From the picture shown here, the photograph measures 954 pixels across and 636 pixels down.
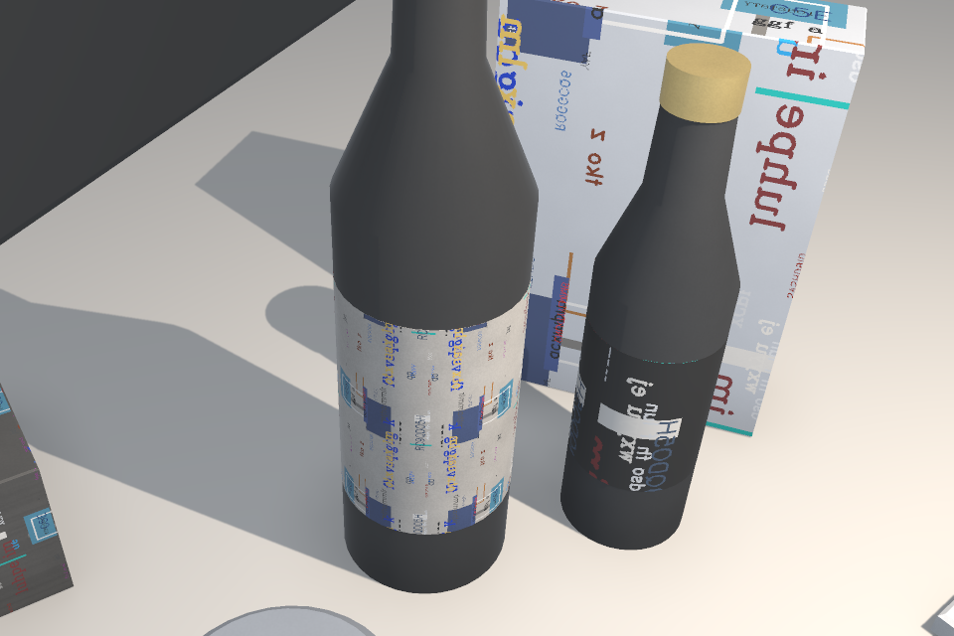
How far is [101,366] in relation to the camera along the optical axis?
57.2 centimetres

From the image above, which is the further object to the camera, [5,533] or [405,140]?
[5,533]

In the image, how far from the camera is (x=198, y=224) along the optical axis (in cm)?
68.7

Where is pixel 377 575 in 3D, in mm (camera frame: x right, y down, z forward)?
(-45, 115, 465)

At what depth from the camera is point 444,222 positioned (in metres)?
0.347

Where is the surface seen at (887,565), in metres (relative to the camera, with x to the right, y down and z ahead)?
(0.193, 0.116, 0.489)

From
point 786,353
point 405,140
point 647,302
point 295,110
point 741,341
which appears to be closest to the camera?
point 405,140

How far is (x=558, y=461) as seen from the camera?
20.94 inches

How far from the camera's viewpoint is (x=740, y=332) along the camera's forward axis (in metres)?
0.516

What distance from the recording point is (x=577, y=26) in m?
0.451

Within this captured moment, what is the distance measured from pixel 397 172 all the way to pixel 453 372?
0.081 meters

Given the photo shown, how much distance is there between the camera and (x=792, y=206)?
1.537 feet

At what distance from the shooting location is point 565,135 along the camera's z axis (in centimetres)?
48.3

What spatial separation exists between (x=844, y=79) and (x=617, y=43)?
0.312 ft

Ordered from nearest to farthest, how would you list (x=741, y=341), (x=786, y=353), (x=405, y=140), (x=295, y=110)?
(x=405, y=140) < (x=741, y=341) < (x=786, y=353) < (x=295, y=110)

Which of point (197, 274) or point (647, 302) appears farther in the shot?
point (197, 274)

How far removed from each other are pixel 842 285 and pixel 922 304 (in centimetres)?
5.0

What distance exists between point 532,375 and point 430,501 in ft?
0.533

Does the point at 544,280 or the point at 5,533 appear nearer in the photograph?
the point at 5,533

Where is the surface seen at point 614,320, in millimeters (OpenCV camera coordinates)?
(55, 1, 417)

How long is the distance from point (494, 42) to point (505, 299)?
2.030ft

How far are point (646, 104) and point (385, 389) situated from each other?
0.582 feet

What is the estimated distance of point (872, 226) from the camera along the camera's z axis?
0.728m
